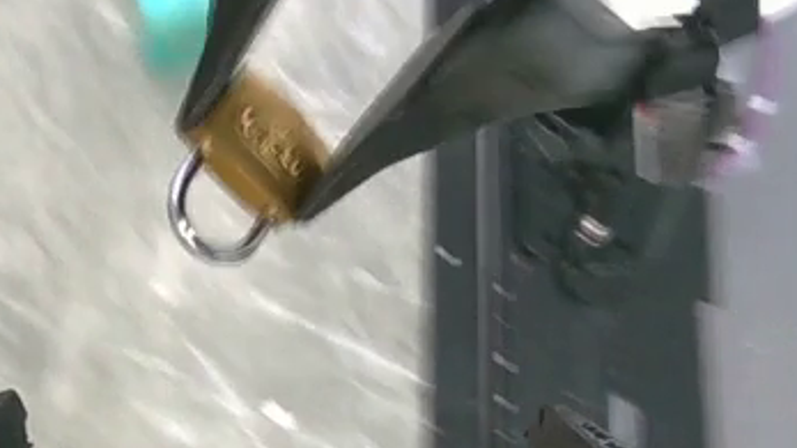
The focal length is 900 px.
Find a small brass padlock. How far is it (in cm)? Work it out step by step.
Location: (256, 143)
Opposite edges: (189, 132), (289, 219)
Size in pixels = √((289 - 189)² + (219 - 132)²) = 133 px
True size ≈ 3.7 cm
Distance = focal length × true size / size in pixels = 900 × 3.7 / 133 = 25.0 cm
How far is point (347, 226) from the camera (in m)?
0.463
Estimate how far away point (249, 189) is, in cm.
25.5
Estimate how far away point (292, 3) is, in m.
0.487
